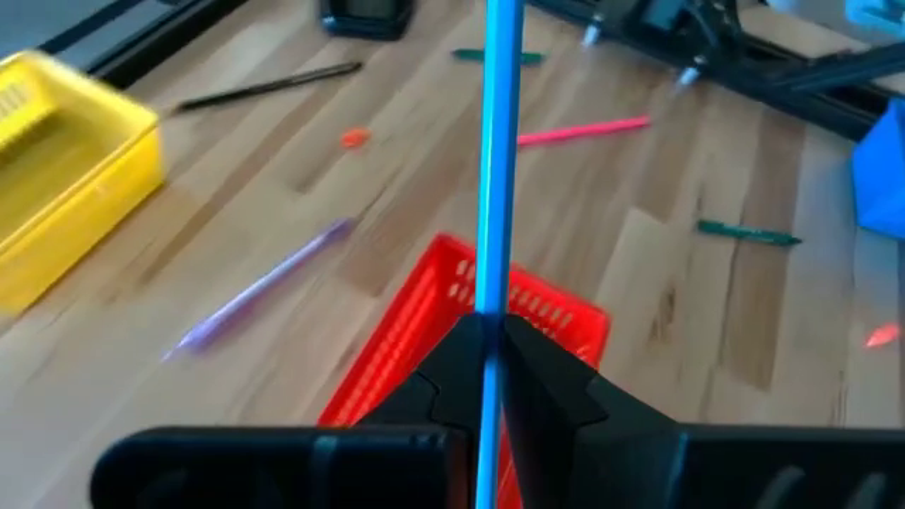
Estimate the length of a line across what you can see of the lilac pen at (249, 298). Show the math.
Real size ≈ 13.4 cm
Endpoints: (184, 348), (353, 222)
Size in the image = √((353 − 184)² + (348 − 222)²) = 211 px
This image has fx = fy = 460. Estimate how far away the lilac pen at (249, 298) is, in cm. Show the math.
Distance from the camera = focal length × real size ÷ size in the image = 460 × 13.4 ÷ 211 = 29.2 cm
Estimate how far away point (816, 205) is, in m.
0.396
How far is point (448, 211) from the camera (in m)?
0.349
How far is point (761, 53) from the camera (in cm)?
46.0
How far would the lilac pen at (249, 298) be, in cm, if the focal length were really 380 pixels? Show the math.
Distance from the camera = focal length × real size ÷ size in the image = 380 × 13.4 ÷ 211 = 24.1 cm
